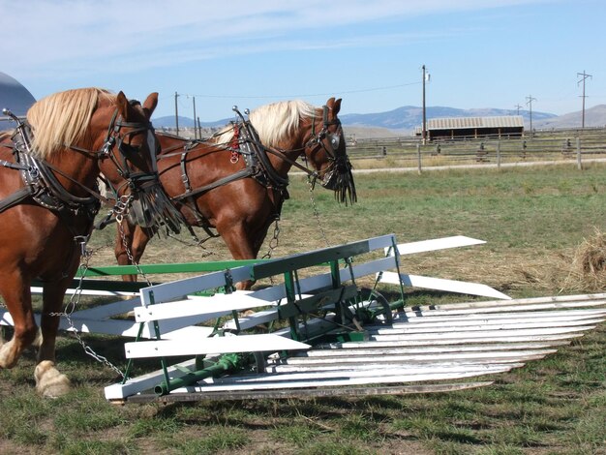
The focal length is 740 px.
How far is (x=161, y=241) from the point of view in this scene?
43.0ft

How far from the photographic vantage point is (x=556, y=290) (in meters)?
8.39

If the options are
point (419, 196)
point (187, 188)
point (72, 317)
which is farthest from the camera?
point (419, 196)

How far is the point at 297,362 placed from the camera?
495 centimetres

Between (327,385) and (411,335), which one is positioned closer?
(327,385)

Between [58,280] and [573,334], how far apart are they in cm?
359

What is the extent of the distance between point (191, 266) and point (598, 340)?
3451mm

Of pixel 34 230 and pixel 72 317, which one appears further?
pixel 72 317

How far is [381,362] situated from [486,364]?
29.5 inches

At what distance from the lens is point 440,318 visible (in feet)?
19.6

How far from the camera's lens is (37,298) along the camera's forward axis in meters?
8.88

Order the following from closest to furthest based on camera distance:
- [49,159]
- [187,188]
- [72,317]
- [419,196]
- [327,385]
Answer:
1. [327,385]
2. [49,159]
3. [72,317]
4. [187,188]
5. [419,196]

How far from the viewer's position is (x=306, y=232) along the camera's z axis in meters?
14.1

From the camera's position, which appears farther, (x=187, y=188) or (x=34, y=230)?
(x=187, y=188)

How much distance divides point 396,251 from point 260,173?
1.51 metres

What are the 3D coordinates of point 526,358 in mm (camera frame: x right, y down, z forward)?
(1205, 708, 3990)

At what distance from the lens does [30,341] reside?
5.08 meters

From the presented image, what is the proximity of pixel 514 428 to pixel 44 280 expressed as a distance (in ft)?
10.9

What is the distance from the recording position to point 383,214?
54.7 ft

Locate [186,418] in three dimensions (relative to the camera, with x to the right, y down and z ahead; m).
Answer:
(-0.72, 1.18, 4.57)

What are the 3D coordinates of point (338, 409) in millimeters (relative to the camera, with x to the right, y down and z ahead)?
(220, 1130, 4602)

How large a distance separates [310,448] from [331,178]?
13.0 feet

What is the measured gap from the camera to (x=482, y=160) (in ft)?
130
